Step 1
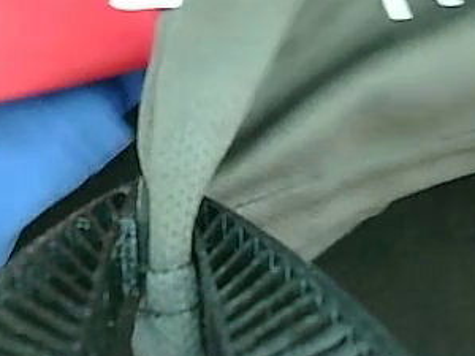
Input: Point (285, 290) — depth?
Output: It's about 0.104 m away.
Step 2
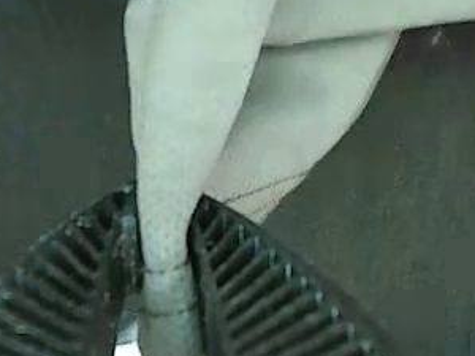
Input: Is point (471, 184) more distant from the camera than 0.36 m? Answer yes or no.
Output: no
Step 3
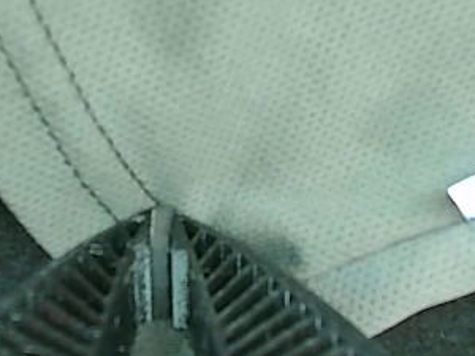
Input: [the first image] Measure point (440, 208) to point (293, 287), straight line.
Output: About 0.156 m, straight-line.
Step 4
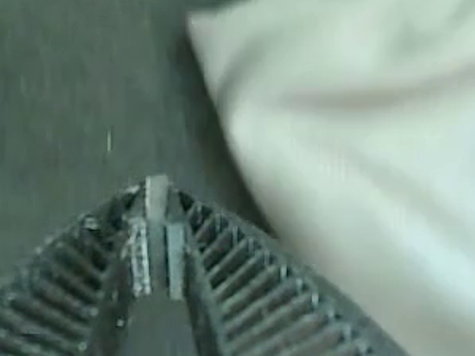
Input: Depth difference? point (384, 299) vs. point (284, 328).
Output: Point (384, 299) sits 0.070 m further back.
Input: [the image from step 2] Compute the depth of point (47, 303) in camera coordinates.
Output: The depth is 0.099 m.
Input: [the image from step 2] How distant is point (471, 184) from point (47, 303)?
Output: Close to 0.154 m.
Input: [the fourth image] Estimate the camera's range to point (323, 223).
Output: It's roughly 0.158 m from the lens.
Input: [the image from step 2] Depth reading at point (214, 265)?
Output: Point (214, 265) sits about 0.114 m away.
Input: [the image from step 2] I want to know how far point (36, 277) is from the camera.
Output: Its depth is about 0.103 m.
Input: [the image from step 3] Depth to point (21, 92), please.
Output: It's about 0.126 m away.
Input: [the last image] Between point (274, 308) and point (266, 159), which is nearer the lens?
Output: The nearer one is point (274, 308).
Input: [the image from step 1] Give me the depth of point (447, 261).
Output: I'd say 0.252 m.
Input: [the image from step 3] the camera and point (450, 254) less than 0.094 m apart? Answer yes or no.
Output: no
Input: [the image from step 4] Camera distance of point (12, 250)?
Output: The camera is 0.164 m from point (12, 250).
